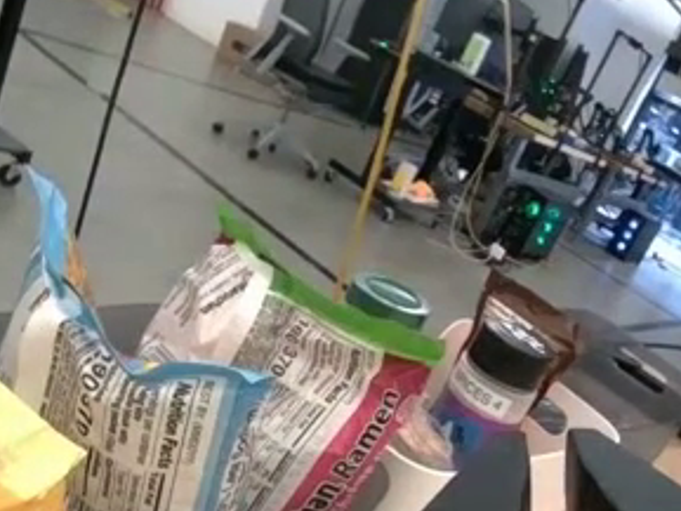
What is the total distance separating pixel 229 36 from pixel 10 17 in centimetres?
275.7

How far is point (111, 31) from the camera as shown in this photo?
5440 mm

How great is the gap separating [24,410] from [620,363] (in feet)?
2.029

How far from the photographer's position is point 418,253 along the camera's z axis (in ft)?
14.204

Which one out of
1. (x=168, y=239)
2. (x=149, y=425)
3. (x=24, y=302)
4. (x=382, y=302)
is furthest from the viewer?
(x=168, y=239)

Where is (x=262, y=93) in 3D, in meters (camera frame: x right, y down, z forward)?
(-0.507, -1.112, 5.560)

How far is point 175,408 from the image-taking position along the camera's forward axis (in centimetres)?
21.1

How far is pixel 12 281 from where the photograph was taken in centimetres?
230.7

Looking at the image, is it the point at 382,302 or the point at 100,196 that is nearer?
the point at 382,302

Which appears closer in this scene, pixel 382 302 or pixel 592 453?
pixel 592 453

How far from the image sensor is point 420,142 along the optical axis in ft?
17.434

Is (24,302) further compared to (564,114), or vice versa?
(564,114)

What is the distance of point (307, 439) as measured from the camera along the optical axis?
0.271 m

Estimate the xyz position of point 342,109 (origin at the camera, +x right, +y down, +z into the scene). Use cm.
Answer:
(3.7, -92.5, 504.5)

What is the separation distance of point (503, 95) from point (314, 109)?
1.280 meters

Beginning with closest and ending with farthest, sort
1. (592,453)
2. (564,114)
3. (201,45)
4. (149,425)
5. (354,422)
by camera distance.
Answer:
(592,453) < (149,425) < (354,422) < (564,114) < (201,45)

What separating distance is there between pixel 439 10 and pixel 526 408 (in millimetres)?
4819

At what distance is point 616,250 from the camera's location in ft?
18.247

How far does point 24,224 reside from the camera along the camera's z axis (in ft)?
8.804

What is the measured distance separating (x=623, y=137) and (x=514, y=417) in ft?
17.878

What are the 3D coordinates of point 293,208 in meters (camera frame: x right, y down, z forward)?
(-0.229, -0.240, 4.152)

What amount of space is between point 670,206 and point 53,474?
5726 mm

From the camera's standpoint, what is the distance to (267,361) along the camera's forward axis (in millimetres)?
284
